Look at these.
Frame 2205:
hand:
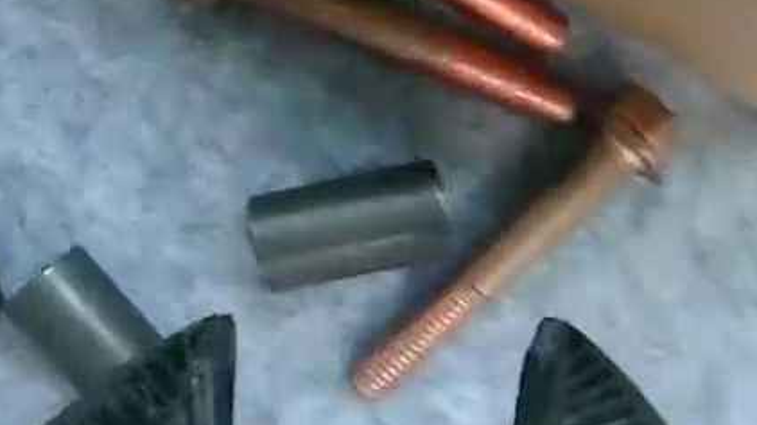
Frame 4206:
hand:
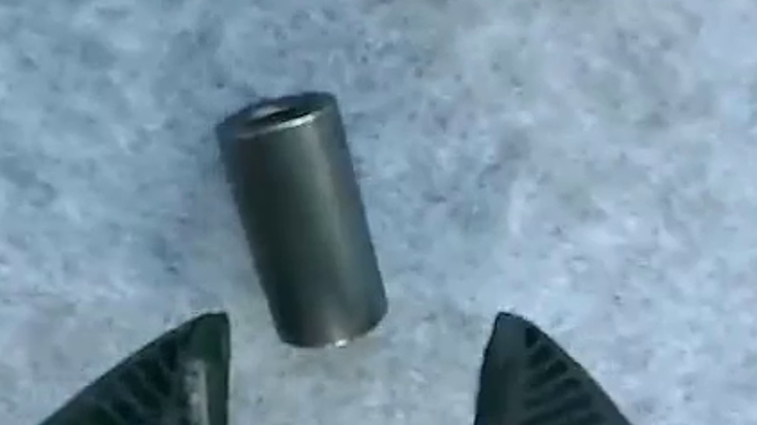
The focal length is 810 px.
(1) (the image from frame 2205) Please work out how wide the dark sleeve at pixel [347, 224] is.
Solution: 0.7 in
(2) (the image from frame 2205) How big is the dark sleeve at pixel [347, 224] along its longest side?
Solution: 1.3 in
